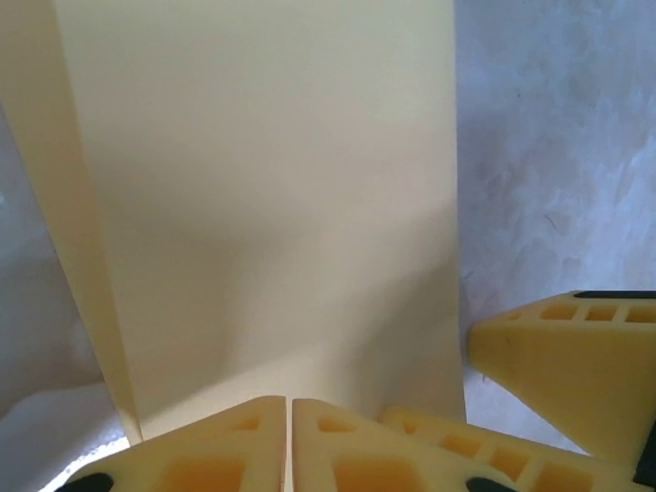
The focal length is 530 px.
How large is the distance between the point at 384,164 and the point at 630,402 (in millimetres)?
88

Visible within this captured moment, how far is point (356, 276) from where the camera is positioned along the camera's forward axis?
133 millimetres

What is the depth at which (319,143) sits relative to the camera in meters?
0.118

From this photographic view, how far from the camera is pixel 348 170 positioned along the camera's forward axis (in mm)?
126

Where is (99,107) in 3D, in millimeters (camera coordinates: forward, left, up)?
(83, 38, 23)

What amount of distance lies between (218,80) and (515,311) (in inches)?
4.63

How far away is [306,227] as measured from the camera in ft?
0.388

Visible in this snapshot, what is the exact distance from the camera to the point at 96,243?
0.087 meters

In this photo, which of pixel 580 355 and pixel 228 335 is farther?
pixel 580 355

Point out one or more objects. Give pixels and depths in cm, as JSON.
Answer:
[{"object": "paper", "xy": [270, 147], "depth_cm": 10.8}]

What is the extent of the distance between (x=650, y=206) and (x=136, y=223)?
0.949 ft

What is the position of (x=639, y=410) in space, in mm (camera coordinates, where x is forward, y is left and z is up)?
(141, -79, -42)

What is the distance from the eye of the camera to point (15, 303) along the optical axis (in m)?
0.081

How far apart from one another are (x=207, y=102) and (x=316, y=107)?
0.092ft

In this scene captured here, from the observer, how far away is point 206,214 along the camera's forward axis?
100 millimetres

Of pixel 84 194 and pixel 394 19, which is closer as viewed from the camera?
pixel 84 194

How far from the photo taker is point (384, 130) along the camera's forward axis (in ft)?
0.440
